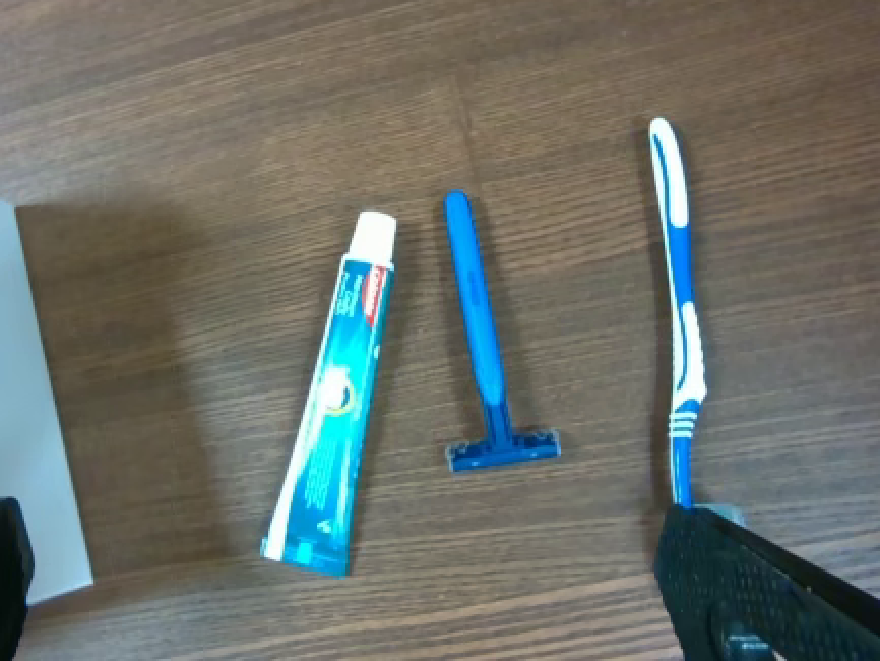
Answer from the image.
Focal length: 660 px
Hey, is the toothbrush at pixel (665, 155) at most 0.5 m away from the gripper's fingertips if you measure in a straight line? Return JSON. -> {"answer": true}
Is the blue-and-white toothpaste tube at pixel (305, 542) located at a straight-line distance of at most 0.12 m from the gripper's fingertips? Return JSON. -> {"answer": false}
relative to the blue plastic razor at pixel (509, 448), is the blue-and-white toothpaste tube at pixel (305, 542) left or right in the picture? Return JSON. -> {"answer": "left"}
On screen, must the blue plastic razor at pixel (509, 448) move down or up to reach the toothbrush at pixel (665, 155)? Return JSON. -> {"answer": "up"}
